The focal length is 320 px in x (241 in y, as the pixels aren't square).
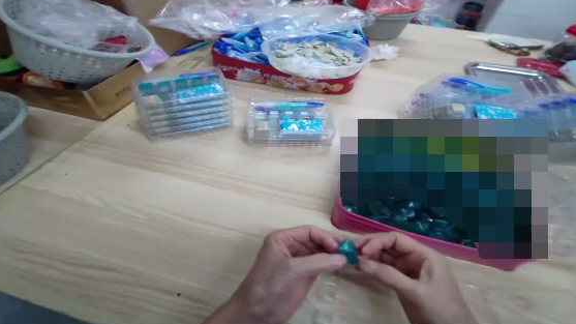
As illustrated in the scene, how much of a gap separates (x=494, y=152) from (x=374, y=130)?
8.48 inches

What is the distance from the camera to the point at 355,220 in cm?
43.1

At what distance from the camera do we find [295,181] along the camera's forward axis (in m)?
0.53

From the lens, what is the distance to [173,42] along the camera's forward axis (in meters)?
0.75

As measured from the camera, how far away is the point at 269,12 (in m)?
0.75

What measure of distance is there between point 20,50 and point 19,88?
0.586 feet

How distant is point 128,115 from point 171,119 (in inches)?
5.87

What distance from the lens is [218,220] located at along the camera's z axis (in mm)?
477

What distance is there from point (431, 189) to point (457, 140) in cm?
23.3

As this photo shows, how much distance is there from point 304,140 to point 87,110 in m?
0.40

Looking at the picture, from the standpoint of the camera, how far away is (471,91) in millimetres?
519

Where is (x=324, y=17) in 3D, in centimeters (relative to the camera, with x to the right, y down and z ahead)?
(9.9, -50.7, 77.8)

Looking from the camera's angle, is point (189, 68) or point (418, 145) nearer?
point (418, 145)

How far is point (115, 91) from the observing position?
0.59 meters

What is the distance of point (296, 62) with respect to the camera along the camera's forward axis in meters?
0.64

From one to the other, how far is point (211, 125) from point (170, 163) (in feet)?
0.36

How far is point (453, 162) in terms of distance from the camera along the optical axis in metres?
0.60

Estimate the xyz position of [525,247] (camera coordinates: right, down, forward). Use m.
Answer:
(0.287, 0.131, 0.433)

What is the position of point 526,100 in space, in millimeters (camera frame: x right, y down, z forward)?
(413, -140, 543)

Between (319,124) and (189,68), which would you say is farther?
(189,68)
